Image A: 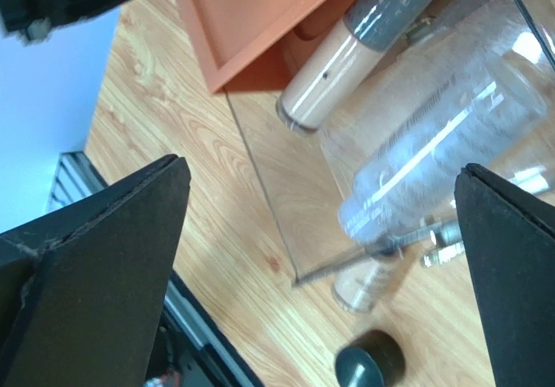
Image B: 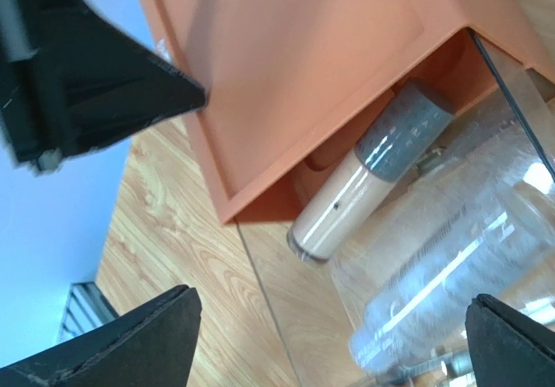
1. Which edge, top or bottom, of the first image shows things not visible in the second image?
bottom
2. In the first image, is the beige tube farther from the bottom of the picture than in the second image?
yes
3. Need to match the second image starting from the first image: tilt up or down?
up
